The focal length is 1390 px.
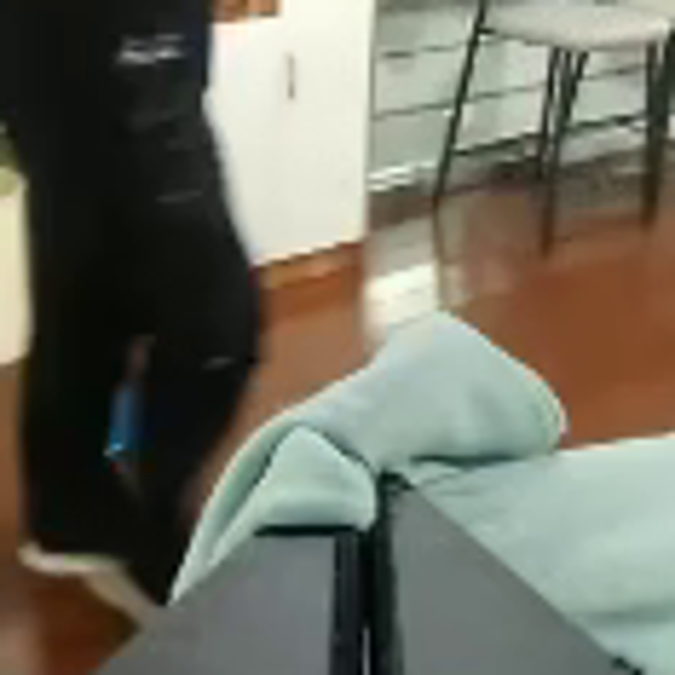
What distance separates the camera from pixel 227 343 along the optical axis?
148.7 cm

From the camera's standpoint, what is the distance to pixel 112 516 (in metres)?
1.632

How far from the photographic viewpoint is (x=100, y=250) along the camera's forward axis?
1415mm

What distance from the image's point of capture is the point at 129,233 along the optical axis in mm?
1400

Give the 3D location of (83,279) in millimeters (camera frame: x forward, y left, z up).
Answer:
(1445, 262, 60)

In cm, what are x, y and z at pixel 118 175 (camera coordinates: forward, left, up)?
(136.7, 21.5, 15.9)

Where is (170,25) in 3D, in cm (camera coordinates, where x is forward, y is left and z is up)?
(132.5, 15.9, 29.8)

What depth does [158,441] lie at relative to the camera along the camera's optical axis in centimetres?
153.1

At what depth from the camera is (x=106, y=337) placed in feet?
4.930

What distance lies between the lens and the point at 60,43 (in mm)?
1303

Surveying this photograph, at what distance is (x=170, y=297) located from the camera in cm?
144.2

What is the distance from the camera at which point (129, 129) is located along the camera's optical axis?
4.418ft
